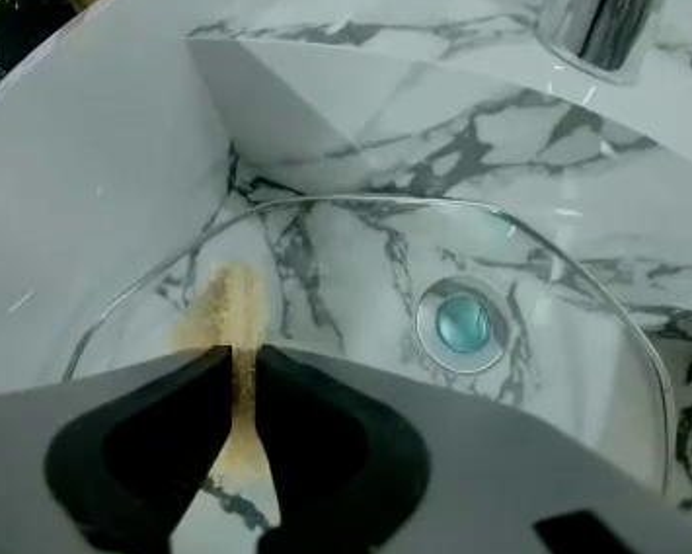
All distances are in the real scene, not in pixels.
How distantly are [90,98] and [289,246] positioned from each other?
0.16 m

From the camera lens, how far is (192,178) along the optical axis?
0.581ft

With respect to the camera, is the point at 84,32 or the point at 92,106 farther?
the point at 92,106

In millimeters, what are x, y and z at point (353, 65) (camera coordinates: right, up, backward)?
(8, 84, -104)

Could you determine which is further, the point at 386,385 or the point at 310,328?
the point at 310,328

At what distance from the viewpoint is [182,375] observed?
8.0cm

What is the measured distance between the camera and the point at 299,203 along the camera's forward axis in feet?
0.73

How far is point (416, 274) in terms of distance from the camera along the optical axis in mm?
204

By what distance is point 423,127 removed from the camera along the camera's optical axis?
4.82 inches

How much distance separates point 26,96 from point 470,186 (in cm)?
21.0

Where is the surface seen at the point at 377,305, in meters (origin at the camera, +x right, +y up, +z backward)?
(0.020, -0.018, -0.197)

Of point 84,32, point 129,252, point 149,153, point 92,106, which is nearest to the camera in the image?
point 84,32

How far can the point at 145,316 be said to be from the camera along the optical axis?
185 mm

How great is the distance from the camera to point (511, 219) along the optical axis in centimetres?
15.0

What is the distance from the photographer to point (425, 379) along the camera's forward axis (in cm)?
18.2

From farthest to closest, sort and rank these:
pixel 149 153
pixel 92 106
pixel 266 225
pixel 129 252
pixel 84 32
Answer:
pixel 266 225 > pixel 129 252 > pixel 149 153 > pixel 92 106 > pixel 84 32

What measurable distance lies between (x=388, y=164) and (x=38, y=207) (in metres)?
0.18

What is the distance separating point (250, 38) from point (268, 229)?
135 mm

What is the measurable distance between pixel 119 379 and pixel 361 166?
0.15 m

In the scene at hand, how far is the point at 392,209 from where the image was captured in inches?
7.61

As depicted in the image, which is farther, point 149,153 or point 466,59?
point 149,153

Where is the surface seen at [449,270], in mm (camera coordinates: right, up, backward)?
(68, 3, -205)

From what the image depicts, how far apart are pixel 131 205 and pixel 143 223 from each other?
17mm
